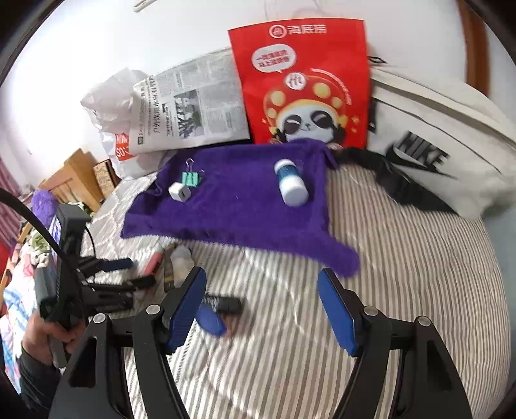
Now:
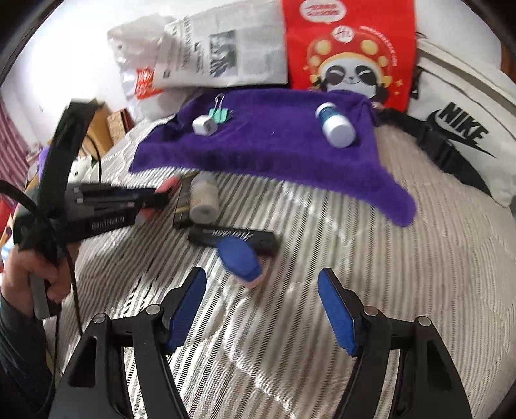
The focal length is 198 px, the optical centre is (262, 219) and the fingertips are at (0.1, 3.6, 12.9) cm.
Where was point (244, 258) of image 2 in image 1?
[216, 321]
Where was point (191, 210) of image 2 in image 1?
[174, 282]
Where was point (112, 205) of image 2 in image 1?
[112, 293]
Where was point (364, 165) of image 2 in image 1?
[308, 233]
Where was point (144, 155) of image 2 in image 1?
[131, 225]
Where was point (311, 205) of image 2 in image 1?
[267, 268]
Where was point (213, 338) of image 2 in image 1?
[202, 373]
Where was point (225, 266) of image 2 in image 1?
[202, 327]
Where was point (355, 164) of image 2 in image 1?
[299, 233]
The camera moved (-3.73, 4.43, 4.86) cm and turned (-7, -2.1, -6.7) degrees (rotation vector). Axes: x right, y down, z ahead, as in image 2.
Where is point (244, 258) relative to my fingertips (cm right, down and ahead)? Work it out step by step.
In image 1: (216, 321)
Lens distortion: too large to triangulate
Depth by eye ≈ 12.6 cm
Right of the camera = (x - centre x) · depth / focal length = (244 - 262) · 12.6 / 198 = -1.1 cm
Down from the camera = (y - centre y) · depth / focal length = (258 - 219) · 12.6 / 198 = 2.5 cm
Offset = (right, down, depth) - fingertips = (-1.1, 2.5, 12.6) - (0.1, 3.6, 12.9) = (-1.2, -1.1, -0.3) cm
Between the fingers? maybe
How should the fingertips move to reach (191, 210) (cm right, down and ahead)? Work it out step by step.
In image 1: (174, 282)
Lens distortion: too large to triangulate
Depth by eye ≈ 17.2 cm
Right of the camera ≈ -6.5 cm
Down from the camera ≈ -0.8 cm
Offset = (right, down, depth) - fingertips = (-6.5, -0.8, 17.2) - (0.1, 3.6, 12.9) = (-6.6, -4.4, 4.3) cm
Between the fingers? no
